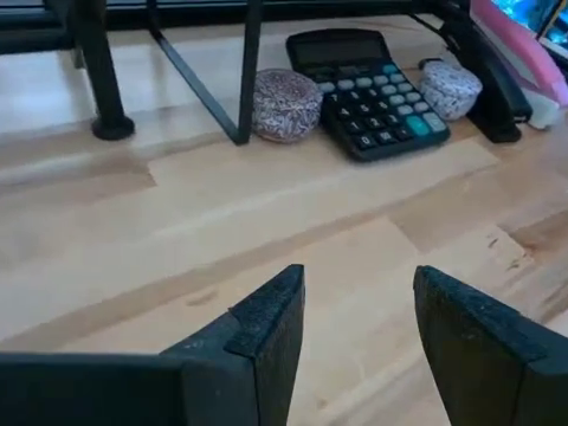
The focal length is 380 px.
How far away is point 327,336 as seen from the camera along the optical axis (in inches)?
8.60

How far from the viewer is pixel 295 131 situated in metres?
0.31

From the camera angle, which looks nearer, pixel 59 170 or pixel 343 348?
pixel 343 348

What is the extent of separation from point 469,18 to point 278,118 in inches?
12.30

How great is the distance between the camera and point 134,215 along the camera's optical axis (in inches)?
10.05

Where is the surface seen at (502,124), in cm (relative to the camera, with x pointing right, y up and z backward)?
(22.3, 9.0, -37.4)

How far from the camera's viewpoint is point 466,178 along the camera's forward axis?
0.33 meters

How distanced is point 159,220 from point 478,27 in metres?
0.41

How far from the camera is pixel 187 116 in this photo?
1.093 ft

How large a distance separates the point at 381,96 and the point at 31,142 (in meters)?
0.29

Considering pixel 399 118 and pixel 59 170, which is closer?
pixel 59 170

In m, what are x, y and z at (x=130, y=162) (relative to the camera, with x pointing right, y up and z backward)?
(-0.111, 0.036, -0.287)

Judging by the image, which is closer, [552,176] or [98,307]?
[98,307]

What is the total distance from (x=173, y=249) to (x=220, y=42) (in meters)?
0.28

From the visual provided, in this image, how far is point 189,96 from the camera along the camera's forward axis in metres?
0.35

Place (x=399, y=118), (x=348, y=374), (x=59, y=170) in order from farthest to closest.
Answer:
(x=399, y=118) → (x=59, y=170) → (x=348, y=374)

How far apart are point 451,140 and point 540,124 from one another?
0.13 m

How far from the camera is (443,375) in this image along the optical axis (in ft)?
0.27

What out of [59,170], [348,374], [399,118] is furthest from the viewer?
[399,118]

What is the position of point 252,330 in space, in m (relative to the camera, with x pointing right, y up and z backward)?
(-0.005, -0.021, -0.068)

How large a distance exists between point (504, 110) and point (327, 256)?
26.0 centimetres

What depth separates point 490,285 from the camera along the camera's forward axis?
25.7 cm

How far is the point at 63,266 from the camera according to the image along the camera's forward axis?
0.23 m
